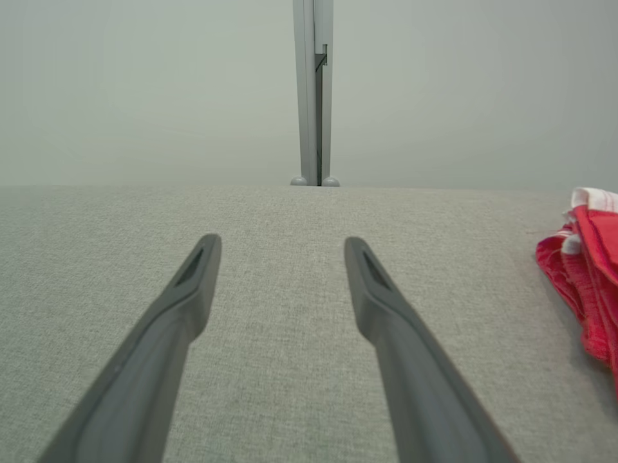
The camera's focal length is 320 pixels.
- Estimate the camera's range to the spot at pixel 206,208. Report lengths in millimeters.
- 354 mm
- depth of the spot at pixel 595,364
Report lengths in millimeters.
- 185 mm
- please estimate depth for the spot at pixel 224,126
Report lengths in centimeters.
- 66 cm
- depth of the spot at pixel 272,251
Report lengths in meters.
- 0.28 m
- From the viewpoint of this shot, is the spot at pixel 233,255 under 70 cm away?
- yes
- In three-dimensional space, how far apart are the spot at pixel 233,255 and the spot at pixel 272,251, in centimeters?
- 3 cm
